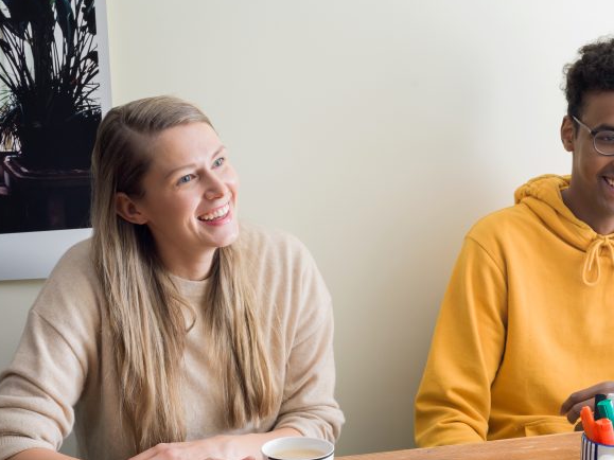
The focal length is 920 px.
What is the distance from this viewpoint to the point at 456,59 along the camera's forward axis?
2286mm

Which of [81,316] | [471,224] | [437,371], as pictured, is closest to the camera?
[81,316]

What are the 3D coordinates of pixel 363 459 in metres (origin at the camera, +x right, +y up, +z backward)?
(0.09, -0.36, -1.43)

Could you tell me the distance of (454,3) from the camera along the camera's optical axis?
227 centimetres

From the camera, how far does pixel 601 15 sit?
2.36 meters

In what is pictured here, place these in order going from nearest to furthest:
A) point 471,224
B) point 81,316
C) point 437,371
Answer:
1. point 81,316
2. point 437,371
3. point 471,224

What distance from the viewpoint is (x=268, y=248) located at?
179 cm

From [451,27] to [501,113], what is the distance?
255mm

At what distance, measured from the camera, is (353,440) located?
2.34m

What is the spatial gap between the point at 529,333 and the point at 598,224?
0.31 meters

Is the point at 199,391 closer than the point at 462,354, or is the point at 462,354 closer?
the point at 199,391

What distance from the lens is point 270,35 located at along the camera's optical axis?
216 cm

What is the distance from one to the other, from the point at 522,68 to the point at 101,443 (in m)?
1.39

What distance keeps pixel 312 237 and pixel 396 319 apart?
0.31 meters

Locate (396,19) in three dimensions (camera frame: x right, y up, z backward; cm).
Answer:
(22, 50, -223)

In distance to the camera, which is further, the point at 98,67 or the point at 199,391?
the point at 98,67

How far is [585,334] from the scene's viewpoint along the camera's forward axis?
205cm

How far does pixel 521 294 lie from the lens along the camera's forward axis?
2033 millimetres

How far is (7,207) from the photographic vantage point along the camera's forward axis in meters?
2.05

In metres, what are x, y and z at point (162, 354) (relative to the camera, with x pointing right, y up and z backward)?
(-0.25, -0.22, -1.60)

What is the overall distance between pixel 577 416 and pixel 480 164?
80 cm

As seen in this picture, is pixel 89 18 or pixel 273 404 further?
pixel 89 18

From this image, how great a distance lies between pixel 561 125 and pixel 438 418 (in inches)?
31.6
